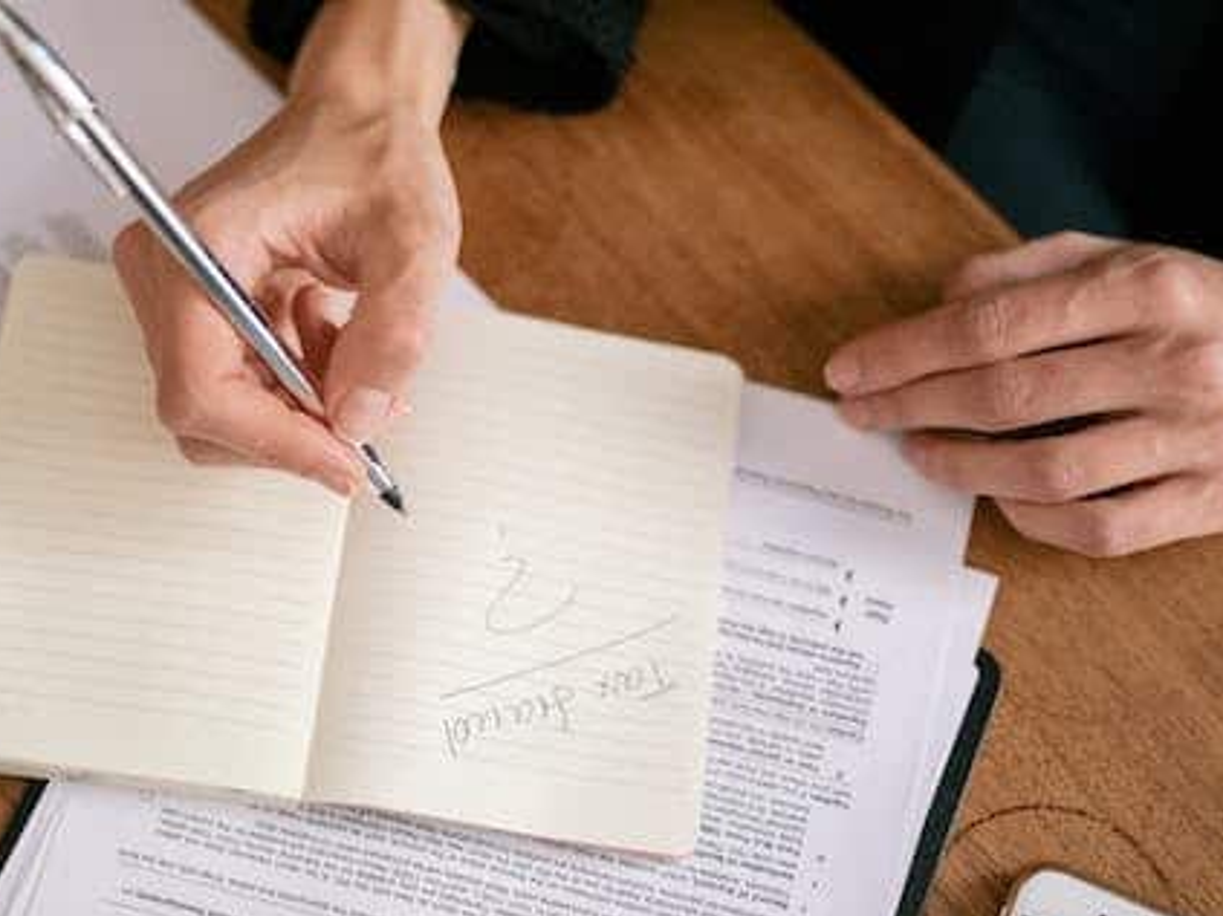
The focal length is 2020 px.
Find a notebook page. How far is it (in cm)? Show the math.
Pixel: (536, 590)
Edge pixels: (484, 822), (599, 336)
Size in the image = √((599 - 484)² + (822 - 336)²) = 499 px
Actual size ≈ 12.3 cm
Distance from the camera = focal length × actual size / size in the image = 2020 × 12.3 / 499 = 49.8 cm
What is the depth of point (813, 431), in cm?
52.7
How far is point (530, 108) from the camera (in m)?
0.551
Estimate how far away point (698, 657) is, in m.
0.500
